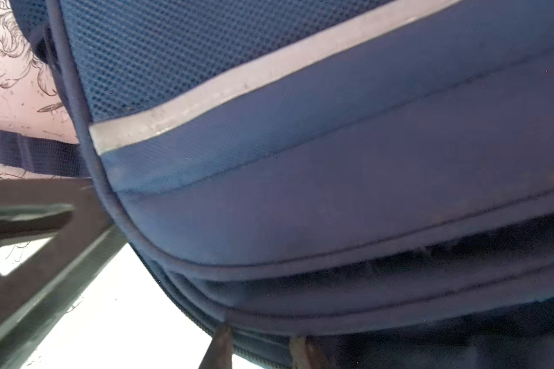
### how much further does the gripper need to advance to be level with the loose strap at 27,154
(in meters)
The loose strap at 27,154: 0.138 m.

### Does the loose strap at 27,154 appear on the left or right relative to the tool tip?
I'd say left.

